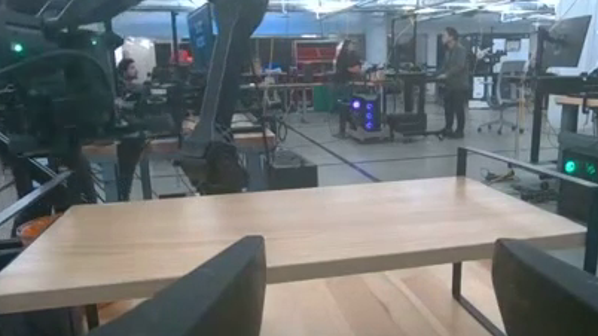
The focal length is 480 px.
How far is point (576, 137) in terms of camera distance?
11.368 feet

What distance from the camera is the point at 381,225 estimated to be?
1.235ft

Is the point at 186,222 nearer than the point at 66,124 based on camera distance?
Yes

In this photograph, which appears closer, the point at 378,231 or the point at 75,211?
the point at 378,231

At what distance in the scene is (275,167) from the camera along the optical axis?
274.5 cm

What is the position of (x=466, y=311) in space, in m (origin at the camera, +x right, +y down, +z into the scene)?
(0.190, 0.163, 0.527)

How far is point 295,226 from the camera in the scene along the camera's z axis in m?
0.386

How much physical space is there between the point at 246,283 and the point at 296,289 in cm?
53.4

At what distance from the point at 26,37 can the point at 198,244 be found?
14.42 inches

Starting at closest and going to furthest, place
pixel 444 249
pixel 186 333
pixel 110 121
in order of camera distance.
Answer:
pixel 186 333 < pixel 444 249 < pixel 110 121

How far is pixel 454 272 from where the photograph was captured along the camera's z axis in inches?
23.36

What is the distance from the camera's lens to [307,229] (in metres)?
0.380

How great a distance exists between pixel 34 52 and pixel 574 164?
378.1 cm

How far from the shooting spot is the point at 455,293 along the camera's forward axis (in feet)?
1.849

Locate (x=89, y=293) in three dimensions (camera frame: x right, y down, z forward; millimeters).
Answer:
(-126, 76, 292)

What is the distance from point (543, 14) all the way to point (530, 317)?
5.413 metres

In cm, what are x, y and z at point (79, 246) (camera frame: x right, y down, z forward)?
(-16.3, 5.8, 36.2)

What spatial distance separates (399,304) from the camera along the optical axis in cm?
55.5

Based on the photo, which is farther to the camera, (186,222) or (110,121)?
(110,121)

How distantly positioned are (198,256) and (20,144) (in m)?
0.374

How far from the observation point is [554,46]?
135.15 inches

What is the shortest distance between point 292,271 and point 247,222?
10.2cm

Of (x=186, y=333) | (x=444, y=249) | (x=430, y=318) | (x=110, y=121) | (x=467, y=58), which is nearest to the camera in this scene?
(x=186, y=333)
